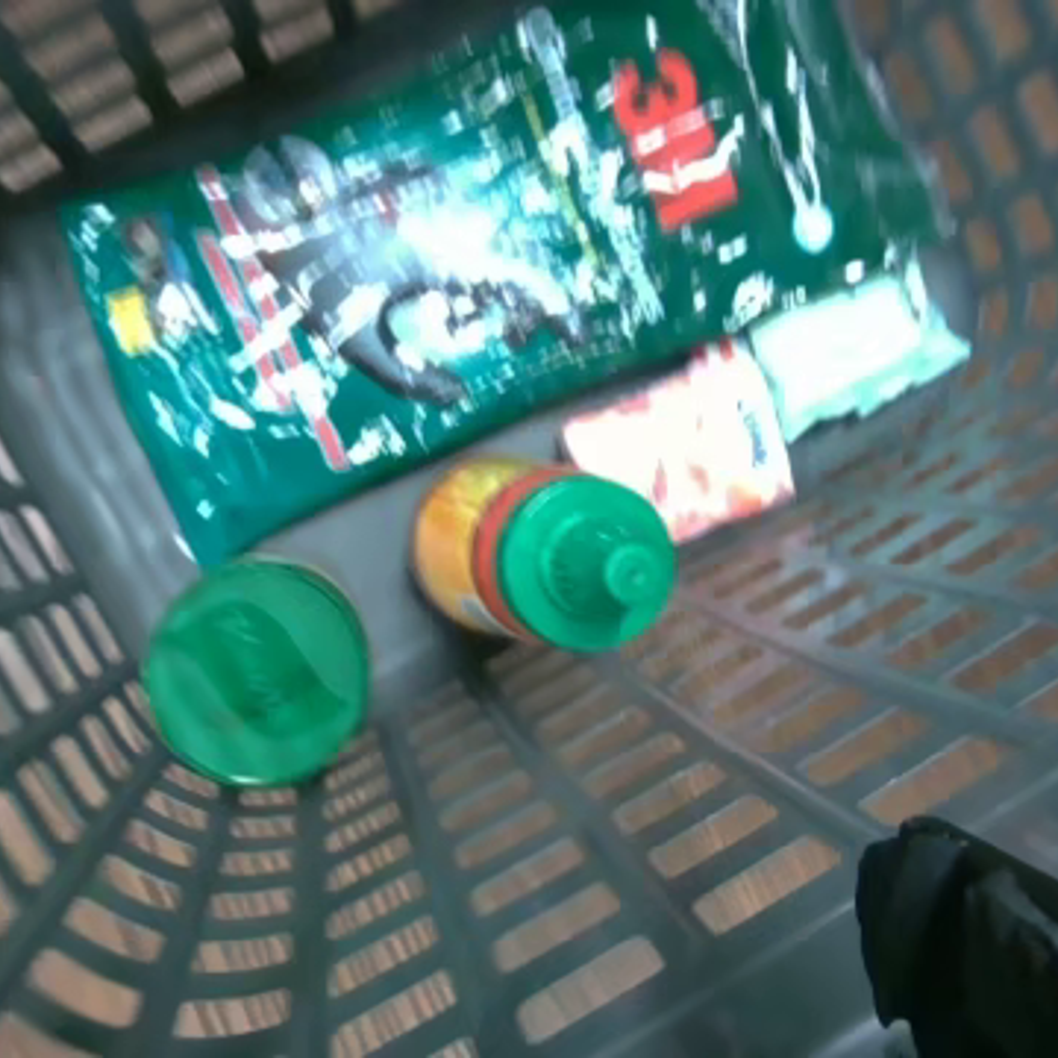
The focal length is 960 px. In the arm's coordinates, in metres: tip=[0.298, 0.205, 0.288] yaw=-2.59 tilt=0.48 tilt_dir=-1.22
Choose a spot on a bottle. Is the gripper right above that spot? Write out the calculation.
Bottle: pixel (539, 542)
Spot straight below the gripper: (365, 650)
Error right in the image: about 0.042 m
Error up in the image: about 0.032 m
Image right, in the arm's axes = (cos(yaw), sin(yaw)) = (cos(-2.59), sin(-2.59)) = (-0.852, -0.524)
Image up, in the arm's axes = (-sin(yaw), cos(yaw)) = (0.524, -0.852)
Move = error right * image right + error up * image up = 0.042 * (-0.852, -0.524) + 0.032 * (0.524, -0.852) = (-0.019, -0.049) m
Goal = tip + move = (0.298, 0.205) + (-0.019, -0.049) = (0.279, 0.156) m
Length of the move = sqrt((-0.019)^2 + (-0.049)^2) = 0.053 m
Lined up (within 0.02 m)? 0.053 >= 0.02, so no
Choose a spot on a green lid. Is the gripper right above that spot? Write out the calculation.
Green lid: pixel (260, 665)
Spot straight below the gripper: (365, 650)
Error right in the image: about -0.031 m
Error up in the image: about -0.004 m
Image right, in the arm's axes = (cos(yaw), sin(yaw)) = (cos(-2.59), sin(-2.59)) = (-0.852, -0.524)
Image up, in the arm's axes = (-sin(yaw), cos(yaw)) = (0.524, -0.852)
Move = error right * image right + error up * image up = -0.031 * (-0.852, -0.524) + (-0.004) * (0.524, -0.852) = (0.024, 0.020) m
Goal = tip + move = (0.298, 0.205) + (0.024, 0.020) = (0.322, 0.225) m
Length of the move = sqrt(0.024^2 + 0.020^2) = 0.031 m
Lined up (within 0.02 m)? 0.031 >= 0.02, so no
